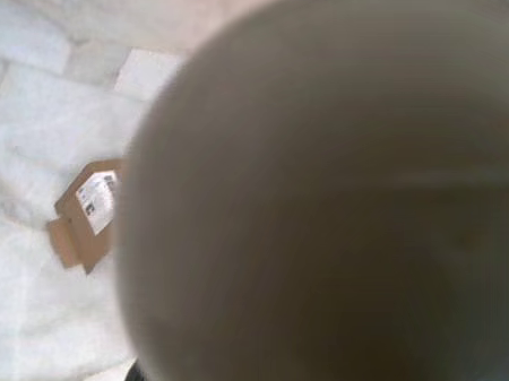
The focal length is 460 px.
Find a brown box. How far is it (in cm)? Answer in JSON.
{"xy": [79, 233], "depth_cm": 77.4}
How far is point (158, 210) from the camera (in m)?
0.082
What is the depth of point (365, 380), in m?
0.061
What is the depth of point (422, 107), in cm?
7.6
